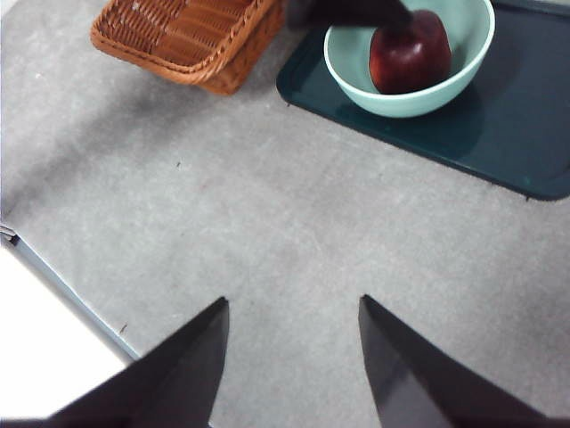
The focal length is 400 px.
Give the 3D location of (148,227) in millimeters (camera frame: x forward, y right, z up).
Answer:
(375, -134, -14)

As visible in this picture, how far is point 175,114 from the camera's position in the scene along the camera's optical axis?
1.391 ft

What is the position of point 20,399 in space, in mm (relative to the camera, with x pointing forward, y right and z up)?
(345, -234, -162)

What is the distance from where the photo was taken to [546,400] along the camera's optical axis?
0.23 meters

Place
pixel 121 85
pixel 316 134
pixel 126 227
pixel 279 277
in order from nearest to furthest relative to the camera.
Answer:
pixel 279 277
pixel 316 134
pixel 126 227
pixel 121 85

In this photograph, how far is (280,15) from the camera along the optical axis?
40.8 cm

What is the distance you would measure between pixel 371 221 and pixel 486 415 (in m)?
0.25

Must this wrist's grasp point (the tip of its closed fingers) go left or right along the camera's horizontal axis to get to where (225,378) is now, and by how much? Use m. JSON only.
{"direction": "left", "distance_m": 0.050}

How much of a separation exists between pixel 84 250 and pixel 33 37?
15.27 inches

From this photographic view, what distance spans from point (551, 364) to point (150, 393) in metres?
0.25

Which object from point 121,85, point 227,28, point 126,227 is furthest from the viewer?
point 121,85

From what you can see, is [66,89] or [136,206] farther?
[66,89]

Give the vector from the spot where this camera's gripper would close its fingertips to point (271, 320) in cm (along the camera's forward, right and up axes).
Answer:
(17.9, -1.7, -5.2)

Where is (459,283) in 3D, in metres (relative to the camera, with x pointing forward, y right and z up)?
(0.272, 0.113, -0.047)

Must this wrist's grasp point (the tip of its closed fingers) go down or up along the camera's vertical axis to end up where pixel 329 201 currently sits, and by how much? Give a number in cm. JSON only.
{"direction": "up", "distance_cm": 3.8}

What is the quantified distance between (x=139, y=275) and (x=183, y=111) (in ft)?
0.57

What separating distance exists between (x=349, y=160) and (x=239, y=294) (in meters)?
0.14

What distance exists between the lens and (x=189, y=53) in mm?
441

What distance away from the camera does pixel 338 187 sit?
0.33m

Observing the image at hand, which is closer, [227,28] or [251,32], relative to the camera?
[251,32]

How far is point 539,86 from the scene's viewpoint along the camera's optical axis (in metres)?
0.31

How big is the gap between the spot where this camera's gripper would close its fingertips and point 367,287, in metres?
0.18

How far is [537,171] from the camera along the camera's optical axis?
0.28 meters

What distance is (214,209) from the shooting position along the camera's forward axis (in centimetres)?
35.9

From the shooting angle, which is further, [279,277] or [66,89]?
[66,89]

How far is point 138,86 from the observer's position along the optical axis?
461mm

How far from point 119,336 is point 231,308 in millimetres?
103
